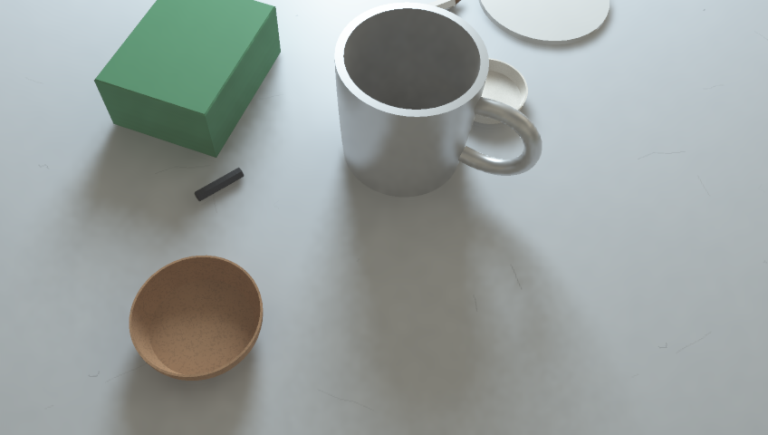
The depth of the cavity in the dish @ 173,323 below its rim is 1.7 centimeters.
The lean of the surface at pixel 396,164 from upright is 3 deg.
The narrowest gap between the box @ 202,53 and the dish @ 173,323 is 7.9 centimeters.
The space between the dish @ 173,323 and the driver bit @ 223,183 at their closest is 4.8 centimeters.
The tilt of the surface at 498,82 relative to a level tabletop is 0 deg.
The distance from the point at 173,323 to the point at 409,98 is 20.3 centimeters.
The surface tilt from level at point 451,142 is 87 deg.
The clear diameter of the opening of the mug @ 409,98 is 7.4 centimeters.
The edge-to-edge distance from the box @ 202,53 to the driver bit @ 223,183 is 1.6 centimeters.
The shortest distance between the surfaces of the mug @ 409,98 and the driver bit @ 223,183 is 6.3 centimeters.
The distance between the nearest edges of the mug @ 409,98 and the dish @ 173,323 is 9.3 centimeters.
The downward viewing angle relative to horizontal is 59 deg.
